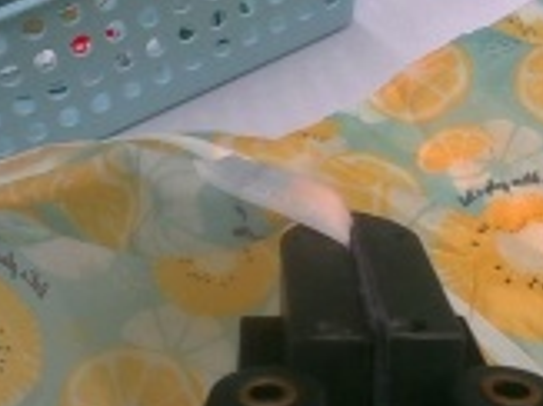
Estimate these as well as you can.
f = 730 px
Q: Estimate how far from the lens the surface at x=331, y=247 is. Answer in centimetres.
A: Around 11.4 cm.
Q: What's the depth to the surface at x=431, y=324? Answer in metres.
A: 0.082 m.
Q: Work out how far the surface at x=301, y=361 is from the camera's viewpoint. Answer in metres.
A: 0.081 m.
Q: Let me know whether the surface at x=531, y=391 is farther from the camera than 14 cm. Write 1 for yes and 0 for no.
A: 0
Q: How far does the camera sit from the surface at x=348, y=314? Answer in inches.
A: About 3.4 in from the camera.
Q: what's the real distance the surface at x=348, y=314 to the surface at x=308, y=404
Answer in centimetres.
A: ~1.7 cm
